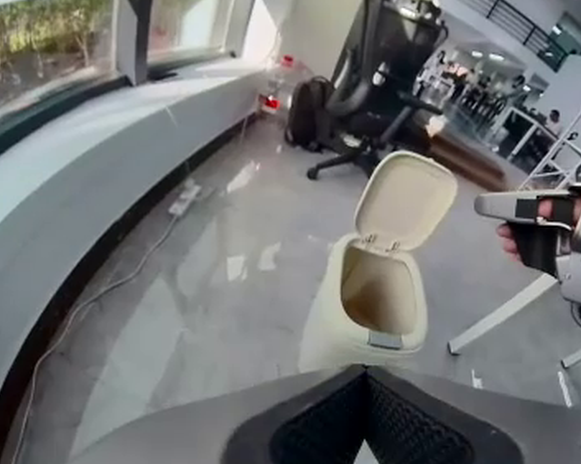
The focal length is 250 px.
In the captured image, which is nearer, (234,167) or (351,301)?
(351,301)

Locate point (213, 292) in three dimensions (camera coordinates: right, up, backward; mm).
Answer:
(-259, -194, -826)

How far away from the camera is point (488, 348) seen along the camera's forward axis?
0.804 m

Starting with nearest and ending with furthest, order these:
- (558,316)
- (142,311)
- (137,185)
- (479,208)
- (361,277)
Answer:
(479,208) → (361,277) → (142,311) → (137,185) → (558,316)

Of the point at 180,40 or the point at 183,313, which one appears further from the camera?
the point at 180,40

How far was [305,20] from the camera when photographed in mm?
1300

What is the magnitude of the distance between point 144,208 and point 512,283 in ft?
6.568

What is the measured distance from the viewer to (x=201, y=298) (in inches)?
31.61

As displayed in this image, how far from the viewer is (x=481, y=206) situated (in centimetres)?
20.3

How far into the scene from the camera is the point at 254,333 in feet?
2.469

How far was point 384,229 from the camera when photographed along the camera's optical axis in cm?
55.3

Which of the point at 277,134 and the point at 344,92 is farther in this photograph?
the point at 277,134

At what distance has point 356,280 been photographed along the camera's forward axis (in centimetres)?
67.1

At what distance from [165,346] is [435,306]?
102.9 centimetres

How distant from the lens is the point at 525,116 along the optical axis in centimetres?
273.4

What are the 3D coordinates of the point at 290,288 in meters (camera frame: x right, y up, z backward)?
(-0.004, -0.202, -0.886)

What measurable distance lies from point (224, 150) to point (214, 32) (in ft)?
2.854

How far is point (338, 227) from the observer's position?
1.156m

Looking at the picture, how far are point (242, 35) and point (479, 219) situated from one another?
220.0 cm

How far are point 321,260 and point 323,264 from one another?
0.016 meters

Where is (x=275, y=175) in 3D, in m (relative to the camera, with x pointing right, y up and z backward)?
(-0.084, 0.302, -1.345)

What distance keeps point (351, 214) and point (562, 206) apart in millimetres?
1120

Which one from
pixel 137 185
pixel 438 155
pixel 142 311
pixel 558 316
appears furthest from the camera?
pixel 438 155
